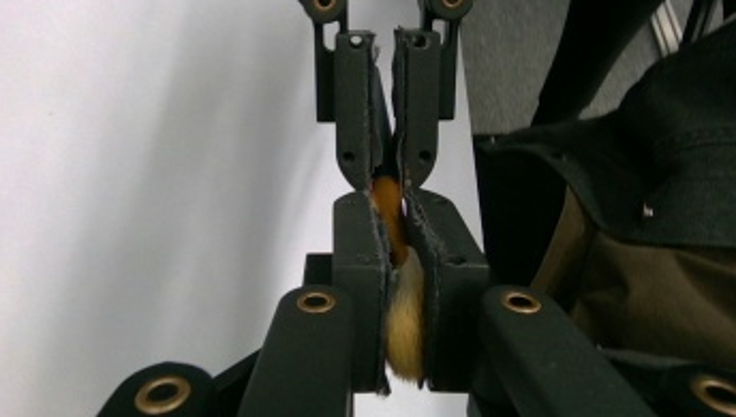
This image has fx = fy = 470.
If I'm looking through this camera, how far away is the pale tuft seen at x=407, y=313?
Maybe 3.3 inches.
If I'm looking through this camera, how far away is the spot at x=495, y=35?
Maybe 44.2 inches.
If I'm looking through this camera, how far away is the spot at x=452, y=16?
Maybe 4.3 inches.
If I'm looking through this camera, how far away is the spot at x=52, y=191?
Maybe 8.8 inches.
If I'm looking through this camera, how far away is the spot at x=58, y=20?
Maybe 10.4 inches.
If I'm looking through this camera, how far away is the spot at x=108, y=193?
Maybe 8.9 inches.
